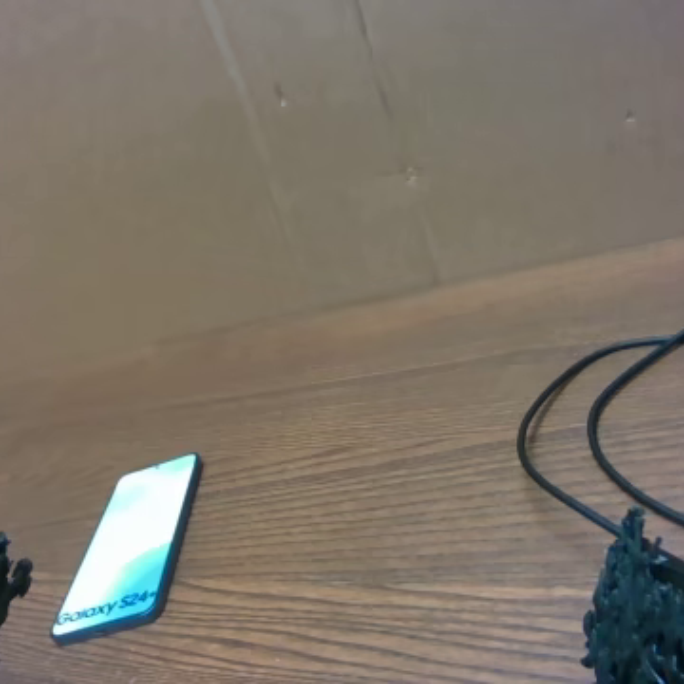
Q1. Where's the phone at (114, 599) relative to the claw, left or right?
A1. I'm going with left.

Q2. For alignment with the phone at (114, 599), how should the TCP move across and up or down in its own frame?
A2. It's 12.1 cm left and 23.6 cm down in the gripper's frame.

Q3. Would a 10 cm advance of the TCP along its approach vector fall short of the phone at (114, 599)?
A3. yes

